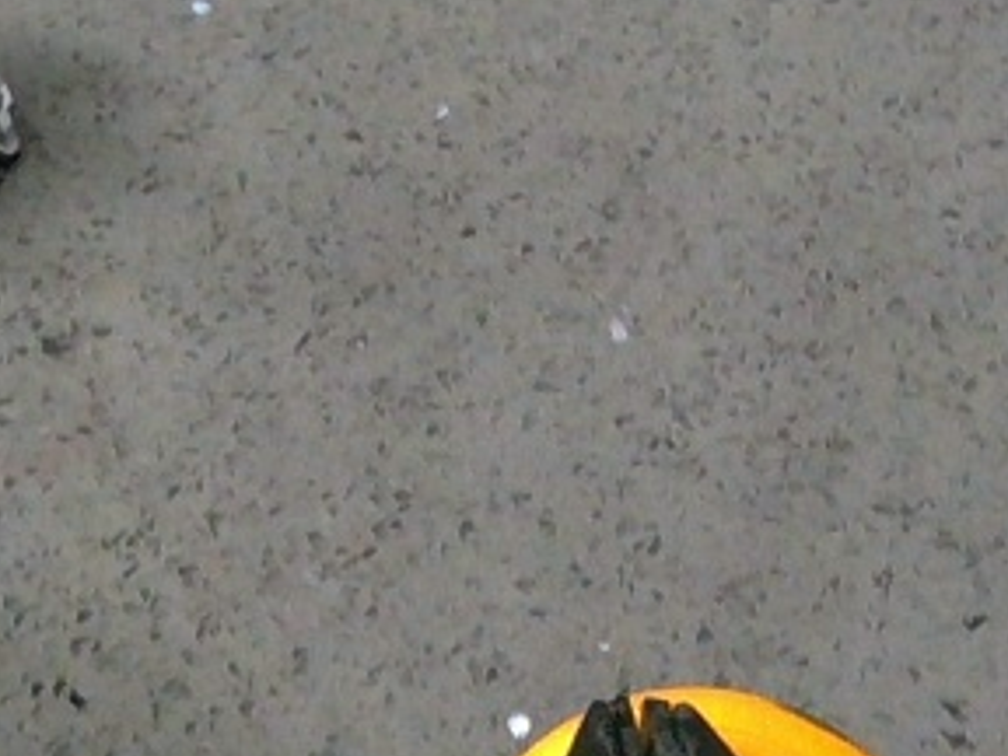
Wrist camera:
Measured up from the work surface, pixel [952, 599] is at 0.0 centimetres.
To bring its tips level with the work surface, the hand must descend 8.0 centimetres.
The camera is 17.6 centimetres above the work surface.
